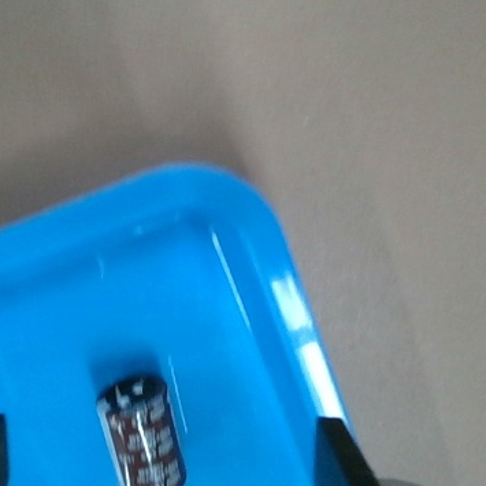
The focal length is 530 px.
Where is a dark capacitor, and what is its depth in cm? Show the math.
Pixel: (143, 444)
Edge pixels: (110, 450), (176, 431)
Size in pixels = √((176 − 110)² + (450 − 431)²) = 69 px
Real size ≈ 2.7 cm
Distance from the camera = focal length × real size / size in pixels = 530 × 2.7 / 69 = 20.7 cm
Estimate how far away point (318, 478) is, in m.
0.146
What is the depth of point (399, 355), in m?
0.234
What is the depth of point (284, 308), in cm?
19.1
